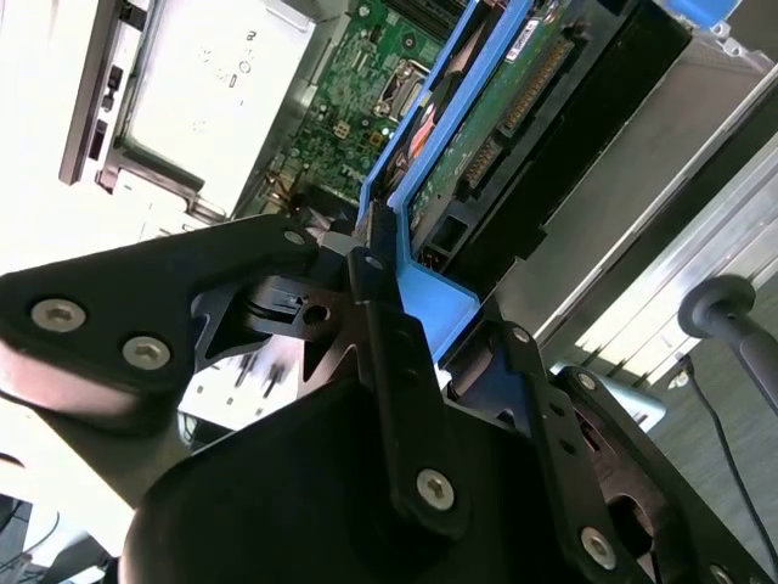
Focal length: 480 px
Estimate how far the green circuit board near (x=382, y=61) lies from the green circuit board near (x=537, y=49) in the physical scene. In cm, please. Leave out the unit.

31.7

